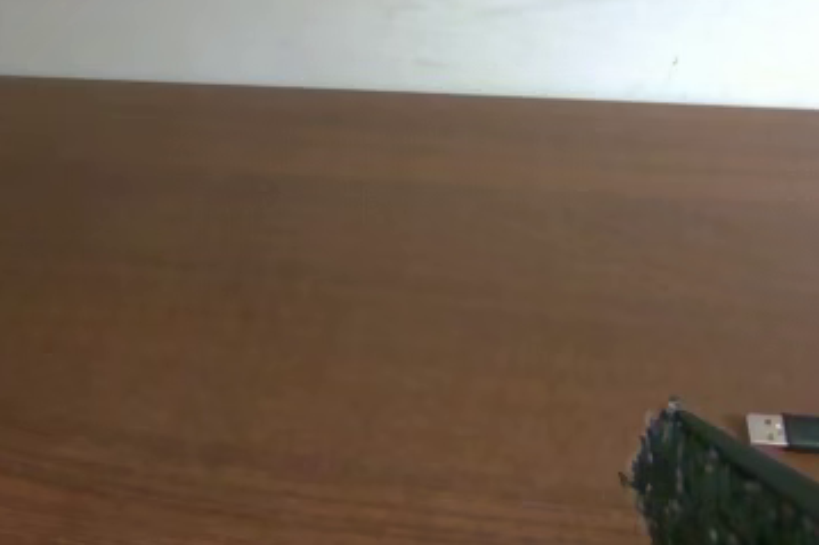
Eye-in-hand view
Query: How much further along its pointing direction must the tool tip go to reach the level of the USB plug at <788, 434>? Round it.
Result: 15 cm
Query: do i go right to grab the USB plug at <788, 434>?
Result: yes
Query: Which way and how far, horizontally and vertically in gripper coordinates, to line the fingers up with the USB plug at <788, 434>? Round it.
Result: 20 cm right and 15 cm down
